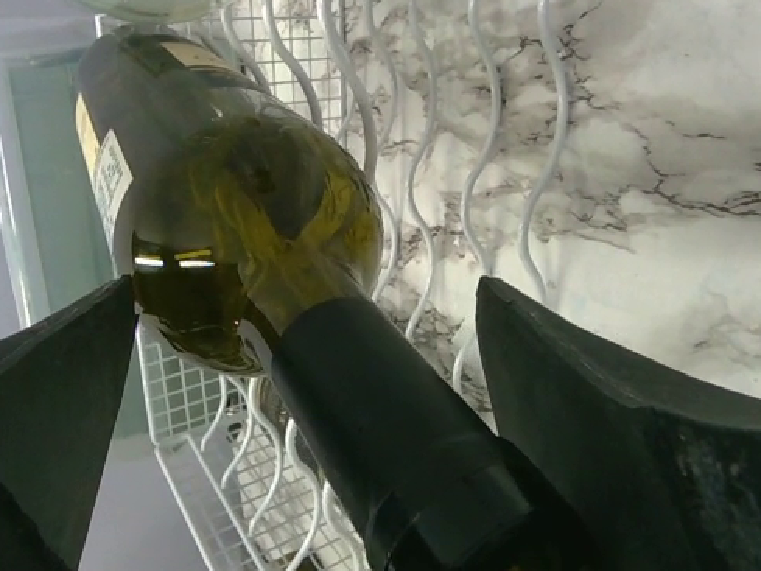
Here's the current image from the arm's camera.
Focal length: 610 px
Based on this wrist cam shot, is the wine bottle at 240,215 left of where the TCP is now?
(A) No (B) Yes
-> (B)
